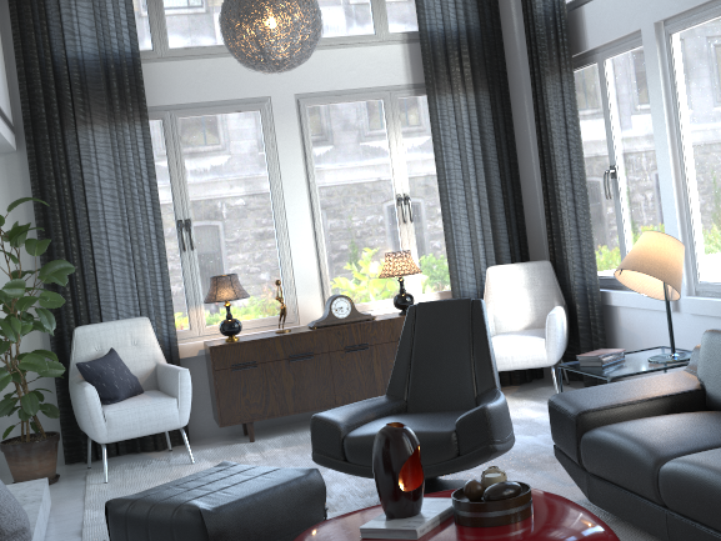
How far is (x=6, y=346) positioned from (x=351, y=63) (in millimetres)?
2758

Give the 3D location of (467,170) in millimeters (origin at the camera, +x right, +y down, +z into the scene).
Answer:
(712, -662, 7287)

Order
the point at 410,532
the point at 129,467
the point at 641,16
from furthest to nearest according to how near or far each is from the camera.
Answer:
1. the point at 129,467
2. the point at 641,16
3. the point at 410,532

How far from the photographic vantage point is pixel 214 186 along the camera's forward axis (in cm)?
709

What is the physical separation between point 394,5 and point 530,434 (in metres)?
3.10

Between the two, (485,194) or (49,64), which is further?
(485,194)

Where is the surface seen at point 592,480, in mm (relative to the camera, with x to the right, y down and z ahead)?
(880, 796, 4154)

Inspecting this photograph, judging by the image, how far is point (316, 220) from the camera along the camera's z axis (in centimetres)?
721

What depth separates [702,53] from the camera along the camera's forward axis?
17.9ft

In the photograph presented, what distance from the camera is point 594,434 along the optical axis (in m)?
4.07

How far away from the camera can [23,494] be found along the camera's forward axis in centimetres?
542

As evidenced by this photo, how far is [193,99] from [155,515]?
12.3 feet

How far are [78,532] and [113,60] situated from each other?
294 centimetres

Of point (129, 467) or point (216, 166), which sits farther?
point (216, 166)

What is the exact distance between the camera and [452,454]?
4424mm

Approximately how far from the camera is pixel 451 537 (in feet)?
10.4

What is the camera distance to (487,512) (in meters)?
3.22

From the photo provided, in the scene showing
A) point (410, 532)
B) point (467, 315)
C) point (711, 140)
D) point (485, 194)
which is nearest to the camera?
point (410, 532)

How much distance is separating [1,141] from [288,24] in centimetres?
179

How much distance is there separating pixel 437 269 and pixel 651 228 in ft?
5.47

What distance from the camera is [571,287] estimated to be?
7098mm

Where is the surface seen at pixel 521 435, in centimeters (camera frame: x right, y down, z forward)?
(85, 87, 580)
